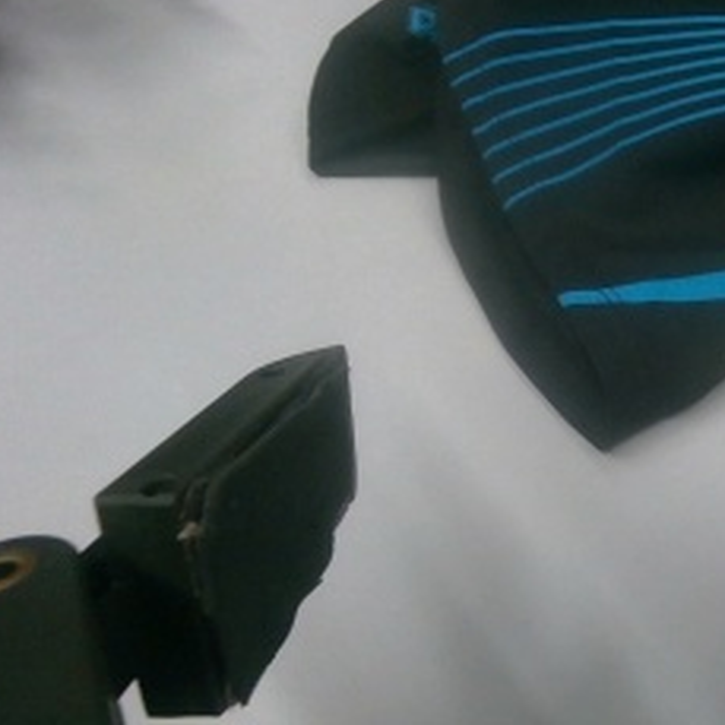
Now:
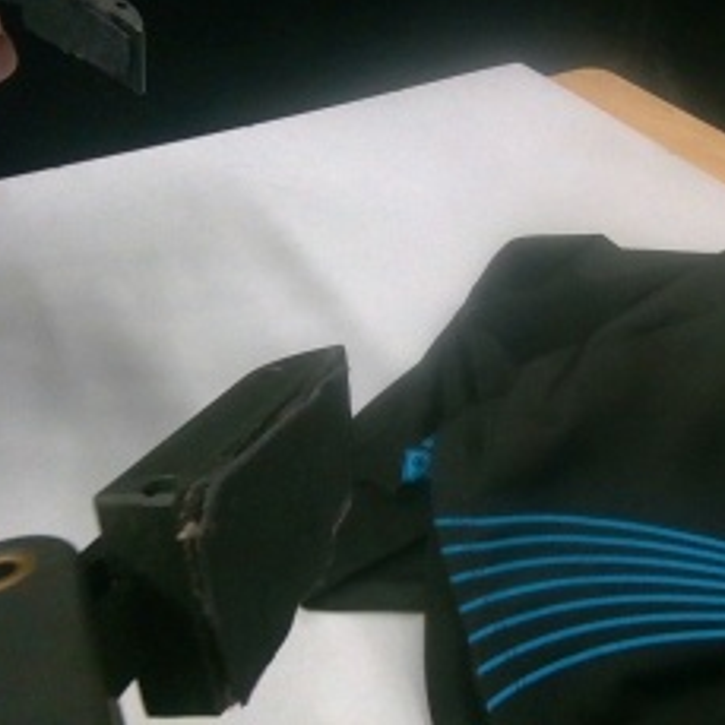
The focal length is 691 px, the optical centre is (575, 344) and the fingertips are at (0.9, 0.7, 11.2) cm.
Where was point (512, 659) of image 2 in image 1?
[529, 165]
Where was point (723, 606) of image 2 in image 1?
out of view
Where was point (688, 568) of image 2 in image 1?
[710, 48]
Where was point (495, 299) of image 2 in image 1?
out of view
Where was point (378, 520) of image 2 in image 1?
[385, 85]
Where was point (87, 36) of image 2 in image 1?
out of view
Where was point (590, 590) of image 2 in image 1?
[607, 88]
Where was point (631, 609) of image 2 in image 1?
[653, 99]
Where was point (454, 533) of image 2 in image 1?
[462, 63]
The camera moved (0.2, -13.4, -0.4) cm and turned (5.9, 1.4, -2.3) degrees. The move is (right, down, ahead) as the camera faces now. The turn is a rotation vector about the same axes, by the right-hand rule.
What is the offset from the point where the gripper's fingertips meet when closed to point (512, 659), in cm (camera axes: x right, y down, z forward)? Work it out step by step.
Match in image 1: (529, 165)
Lens distortion: small
Without the rotation = (529, 165) rotated by (-5.9, -1.4, 2.3) degrees = (519, 237)
Shift in y = 237 - 659 = -422 px
Pixels from centre = 237 - 344 = -107 px
Depth = (focal length * move down - pixels from centre * move ahead) / shift = (691 * (-13.4) - (-107) * (-0.4)) / (-422) = (-9259.4 - 42.8) / (-422) = -9302.2 / (-422) = 22.0 cm
Right of the camera = (x - centre x) * depth / focal length = (512 - 575) * 22.0 / 691 = -2.0 cm
Down from the camera = (y - centre y) * depth / focal length = (659 - 344) * 22.0 / 691 = 10.0 cm
Offset = (right, down, depth) - fingertips = (-2.0, 10.0, 22.0) - (0.9, 0.7, 11.2) = (-2.9, 9.3, 10.8) cm
Between the fingers? no
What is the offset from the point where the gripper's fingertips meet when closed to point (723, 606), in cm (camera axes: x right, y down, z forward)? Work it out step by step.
Match in image 1: out of view, so can't triangulate
Depth by eye ~ 21.2 cm
Right of the camera = (x - centre x) * depth / focal length = (723 - 575) * 21.2 / 691 = 4.5 cm
Down from the camera = (y - centre y) * depth / focal length = (606 - 344) * 21.2 / 691 = 8.0 cm
Offset = (right, down, depth) - fingertips = (4.5, 8.0, 21.2) - (0.9, 0.7, 11.2) = (3.6, 7.3, 10.0) cm
Between the fingers? no
